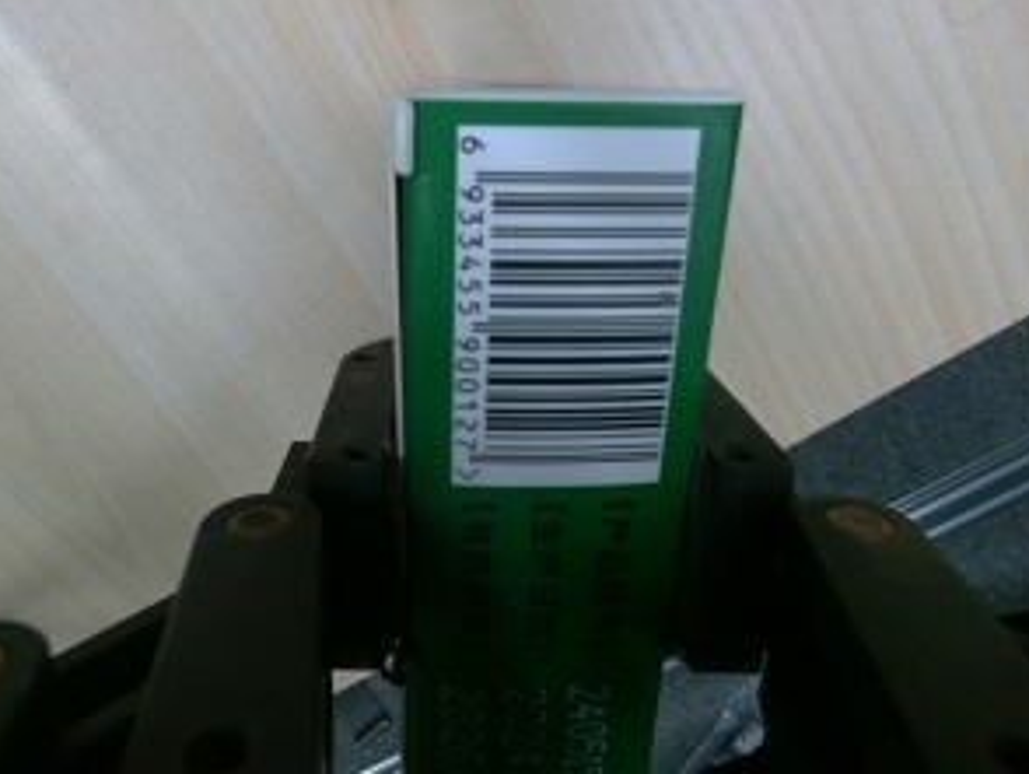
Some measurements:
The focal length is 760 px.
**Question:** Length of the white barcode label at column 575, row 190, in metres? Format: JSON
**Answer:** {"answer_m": 0.035}

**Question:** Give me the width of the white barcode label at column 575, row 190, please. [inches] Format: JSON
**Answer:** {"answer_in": 0.8}

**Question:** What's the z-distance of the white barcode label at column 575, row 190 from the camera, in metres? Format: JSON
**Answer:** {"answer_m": 0.068}

